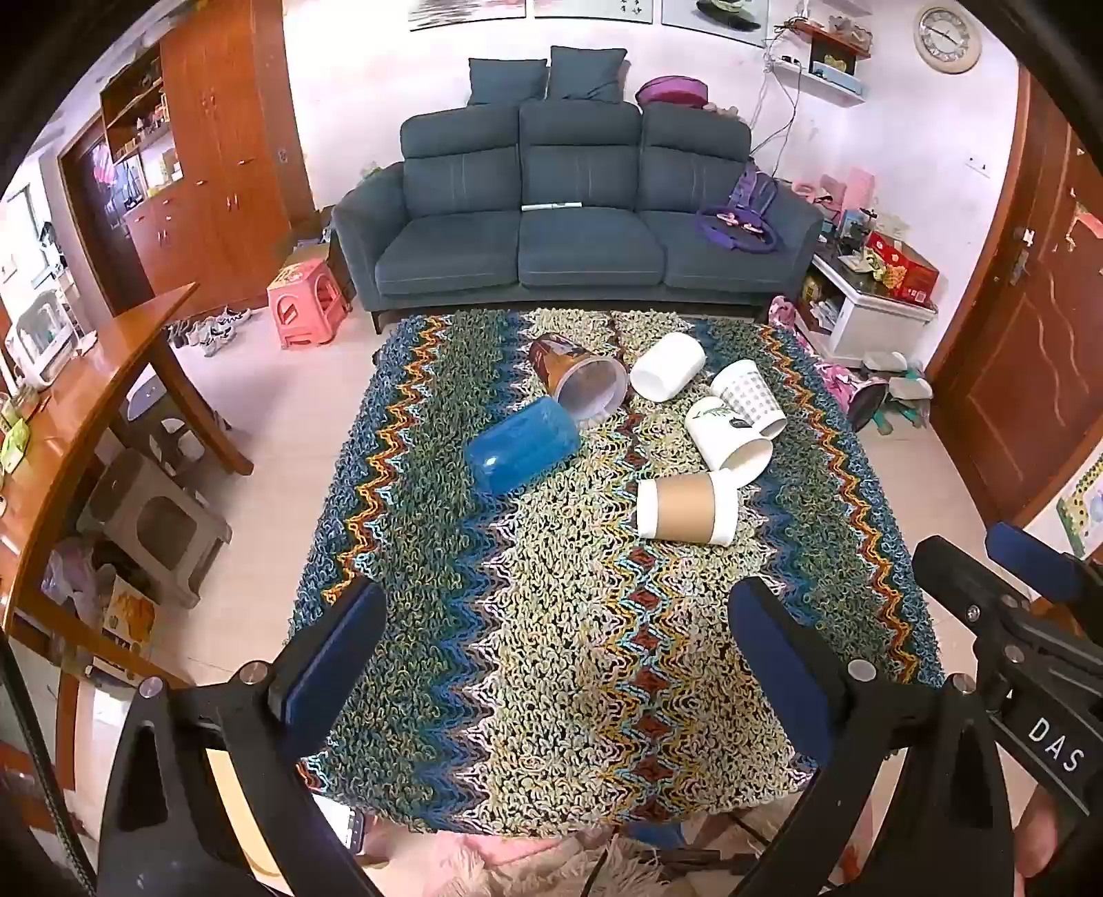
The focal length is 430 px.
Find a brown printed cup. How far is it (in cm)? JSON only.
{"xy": [576, 377], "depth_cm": 44.2}
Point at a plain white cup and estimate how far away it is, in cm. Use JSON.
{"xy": [667, 366], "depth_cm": 46.0}
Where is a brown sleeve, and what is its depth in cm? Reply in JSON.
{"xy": [686, 509], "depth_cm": 33.1}
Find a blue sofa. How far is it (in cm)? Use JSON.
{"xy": [580, 214], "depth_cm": 170.1}
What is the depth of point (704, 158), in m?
1.56
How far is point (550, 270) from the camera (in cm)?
143.9
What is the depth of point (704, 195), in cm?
163.8
